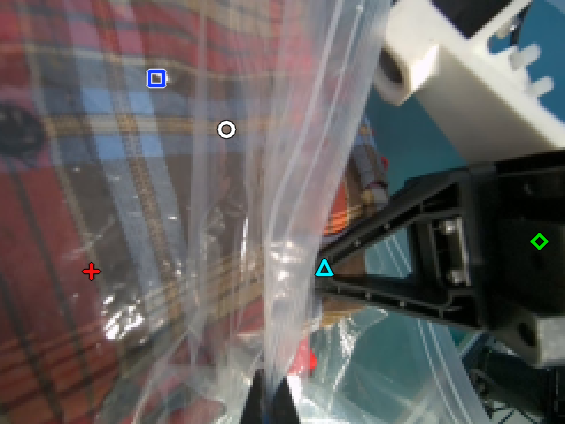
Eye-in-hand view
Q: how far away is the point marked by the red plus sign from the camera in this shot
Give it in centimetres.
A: I'd estimate 7.5 cm.
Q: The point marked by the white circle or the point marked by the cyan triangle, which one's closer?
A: The point marked by the white circle is closest.
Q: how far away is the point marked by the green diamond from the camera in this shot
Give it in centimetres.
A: It's about 8.9 cm away.
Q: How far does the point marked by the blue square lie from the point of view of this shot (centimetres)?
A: It's 9.1 cm away.
